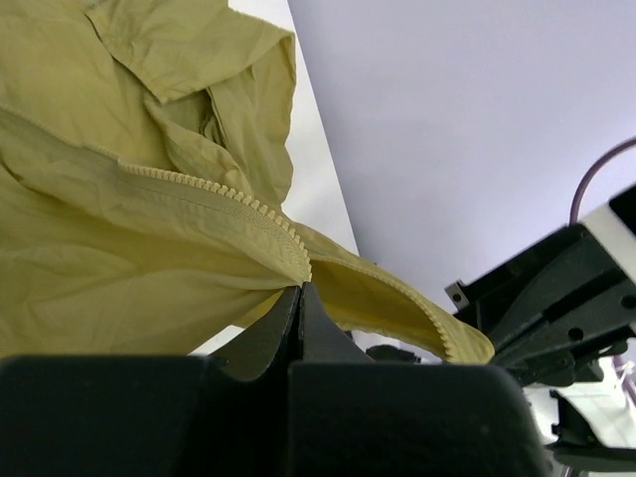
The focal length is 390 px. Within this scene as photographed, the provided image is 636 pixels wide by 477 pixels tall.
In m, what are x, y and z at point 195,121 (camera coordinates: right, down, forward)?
(-0.132, -0.130, 0.421)

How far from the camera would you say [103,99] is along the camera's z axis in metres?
0.34

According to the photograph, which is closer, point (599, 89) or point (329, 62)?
point (599, 89)

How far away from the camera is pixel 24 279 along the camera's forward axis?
266 millimetres

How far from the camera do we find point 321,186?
68.8 centimetres

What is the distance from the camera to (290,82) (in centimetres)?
51.7

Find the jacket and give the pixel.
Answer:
[149,258]

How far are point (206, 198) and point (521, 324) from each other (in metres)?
0.18

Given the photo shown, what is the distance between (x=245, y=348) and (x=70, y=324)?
23.6 centimetres

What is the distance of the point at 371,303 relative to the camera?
190 millimetres

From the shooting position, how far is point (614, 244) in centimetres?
21.7

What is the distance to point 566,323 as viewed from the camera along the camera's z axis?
0.679 feet

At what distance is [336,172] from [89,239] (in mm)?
555

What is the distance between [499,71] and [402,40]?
15.5cm

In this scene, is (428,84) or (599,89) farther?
(428,84)

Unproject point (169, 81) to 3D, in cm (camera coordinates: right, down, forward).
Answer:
(-14.5, -15.7, 38.2)

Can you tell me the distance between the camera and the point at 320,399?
0.03m

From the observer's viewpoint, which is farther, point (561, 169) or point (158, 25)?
point (561, 169)
